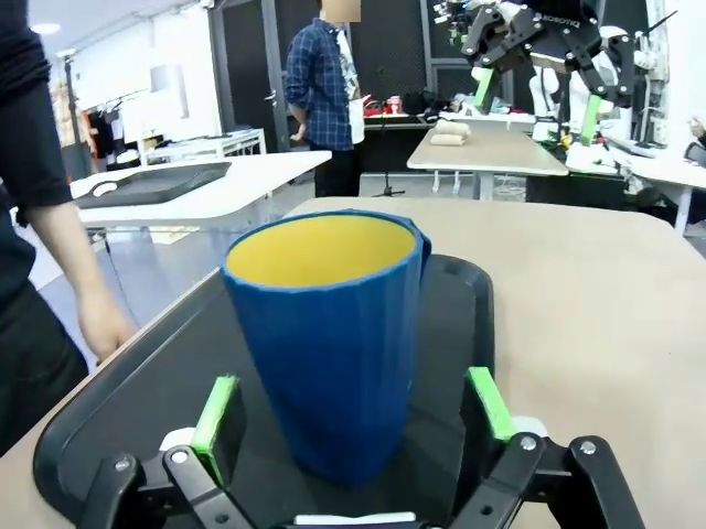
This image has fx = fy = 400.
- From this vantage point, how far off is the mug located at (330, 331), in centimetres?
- Around 13.0 centimetres.
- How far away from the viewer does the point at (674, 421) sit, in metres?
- Around 0.180 metres.
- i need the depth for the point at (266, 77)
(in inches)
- Around 180.9 inches.
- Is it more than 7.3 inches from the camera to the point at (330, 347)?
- No.
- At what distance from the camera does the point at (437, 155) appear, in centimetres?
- Around 155.1 centimetres.
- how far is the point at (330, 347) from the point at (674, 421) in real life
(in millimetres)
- Around 228 millimetres.
